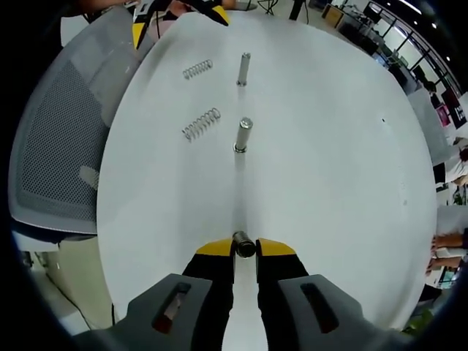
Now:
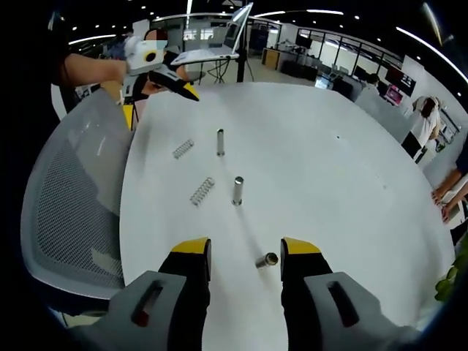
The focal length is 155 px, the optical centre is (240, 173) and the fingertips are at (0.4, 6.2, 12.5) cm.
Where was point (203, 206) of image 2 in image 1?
[197, 141]
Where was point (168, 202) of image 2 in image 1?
[158, 129]
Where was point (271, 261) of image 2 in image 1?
[242, 255]
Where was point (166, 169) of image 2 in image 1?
[170, 89]
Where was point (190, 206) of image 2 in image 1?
[181, 139]
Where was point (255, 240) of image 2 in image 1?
[246, 204]
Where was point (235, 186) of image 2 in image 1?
[241, 130]
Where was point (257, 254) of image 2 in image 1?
[241, 223]
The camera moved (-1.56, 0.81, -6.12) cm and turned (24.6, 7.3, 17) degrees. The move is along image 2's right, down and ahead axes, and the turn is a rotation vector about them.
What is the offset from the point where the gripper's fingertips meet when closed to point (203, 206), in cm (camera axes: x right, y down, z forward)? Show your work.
In image 1: (197, 141)
Lens distortion: small
With the camera's turn undone = (197, 141) rotated by (-24.6, -7.3, -17) degrees = (176, 226)
Parallax in x = 176 − 203 = -27 px
Pixels from centre = 176 − 240 = -64 px
Depth = (focal length × move right − pixels from centre × move ahead) ÷ parallax = (155 × (-1.56) − (-64) × (-6.12)) ÷ (-27) = (-241.8 − 391.68) ÷ (-27) = -633.48 ÷ (-27) = 23.5 cm
Right of the camera ≈ -5.8 cm
Down from the camera ≈ 5.1 cm
Offset = (right, down, depth) − fingertips = (-5.8, 5.1, 23.5) − (0.4, 6.2, 12.5) = (-6.2, -1.1, 11.0) cm
Between the fingers? no
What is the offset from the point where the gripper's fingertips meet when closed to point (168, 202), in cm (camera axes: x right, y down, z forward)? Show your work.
In image 1: (158, 129)
Lens distortion: large, but it mostly cancels out here
With the camera's turn undone = (158, 129) rotated by (-24.6, -7.3, -17) degrees = (130, 227)
Parallax in x = 130 − 168 = -38 px
Pixels from centre = 130 − 240 = -110 px
Depth = (focal length × move right − pixels from centre × move ahead) ÷ parallax = (155 × (-1.56) − (-110) × (-6.12)) ÷ (-38) = (-241.8 − 673.2) ÷ (-38) = -915 ÷ (-38) = 24.1 cm
Right of the camera ≈ -12.2 cm
Down from the camera ≈ 4.9 cm
Offset = (right, down, depth) − fingertips = (-12.2, 4.9, 24.1) − (0.4, 6.2, 12.5) = (-12.6, -1.3, 11.6) cm
Between the fingers? no
